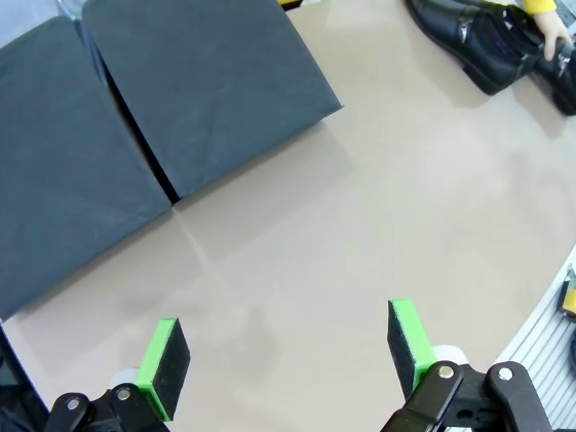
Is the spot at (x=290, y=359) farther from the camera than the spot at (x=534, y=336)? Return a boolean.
False

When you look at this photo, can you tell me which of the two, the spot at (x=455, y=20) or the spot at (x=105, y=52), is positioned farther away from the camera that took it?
The spot at (x=455, y=20).

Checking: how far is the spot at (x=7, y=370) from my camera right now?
About 64.8 cm.

